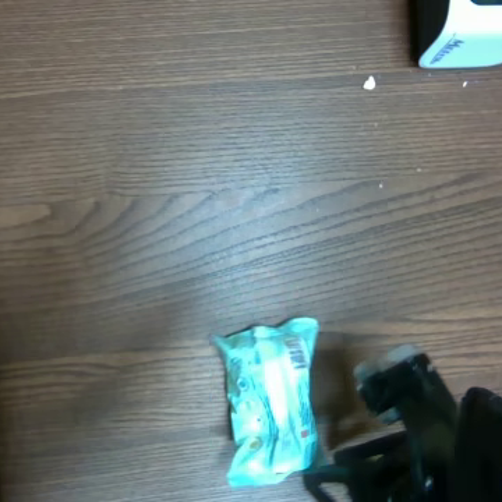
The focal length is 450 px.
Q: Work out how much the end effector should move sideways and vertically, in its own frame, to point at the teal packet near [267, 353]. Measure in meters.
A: 0.043 right and 0.154 down
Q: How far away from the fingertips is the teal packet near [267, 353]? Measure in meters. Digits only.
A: 0.266
